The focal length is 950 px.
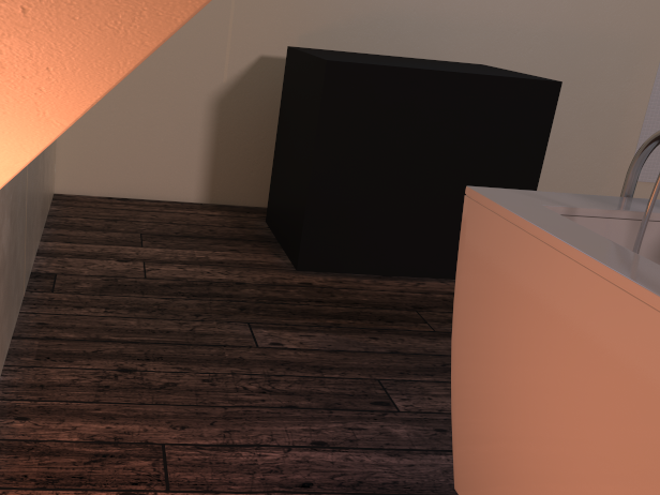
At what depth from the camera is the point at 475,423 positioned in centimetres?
171

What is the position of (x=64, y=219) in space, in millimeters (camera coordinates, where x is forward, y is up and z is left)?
(3922, 121, 1110)

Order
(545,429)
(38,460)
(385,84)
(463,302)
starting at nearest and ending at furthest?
(545,429) → (463,302) → (38,460) → (385,84)

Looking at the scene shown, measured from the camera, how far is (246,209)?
452cm

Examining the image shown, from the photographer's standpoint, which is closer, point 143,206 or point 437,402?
point 437,402

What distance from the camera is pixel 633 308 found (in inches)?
48.3

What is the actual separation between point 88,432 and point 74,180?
2.52 m

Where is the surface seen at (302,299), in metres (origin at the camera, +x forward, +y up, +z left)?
(3.22, -0.18, 0.09)

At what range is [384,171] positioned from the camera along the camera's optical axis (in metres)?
3.51

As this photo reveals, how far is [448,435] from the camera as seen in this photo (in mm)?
2293

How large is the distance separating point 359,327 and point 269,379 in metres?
0.58

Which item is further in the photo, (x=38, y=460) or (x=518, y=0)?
(x=518, y=0)

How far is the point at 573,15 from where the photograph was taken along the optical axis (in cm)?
467

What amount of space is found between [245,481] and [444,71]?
6.43 ft

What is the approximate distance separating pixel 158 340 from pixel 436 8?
8.18 ft

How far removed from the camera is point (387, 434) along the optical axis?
2255 millimetres

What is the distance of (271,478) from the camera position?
1968 millimetres

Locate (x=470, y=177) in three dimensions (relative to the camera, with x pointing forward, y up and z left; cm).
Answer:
(359, 26, -52)

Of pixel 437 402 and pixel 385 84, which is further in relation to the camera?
pixel 385 84

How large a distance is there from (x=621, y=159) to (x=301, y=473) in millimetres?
3418

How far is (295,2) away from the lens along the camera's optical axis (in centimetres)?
438

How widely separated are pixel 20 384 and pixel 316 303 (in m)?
1.18

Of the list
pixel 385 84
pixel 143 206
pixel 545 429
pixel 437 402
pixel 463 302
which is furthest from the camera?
pixel 143 206
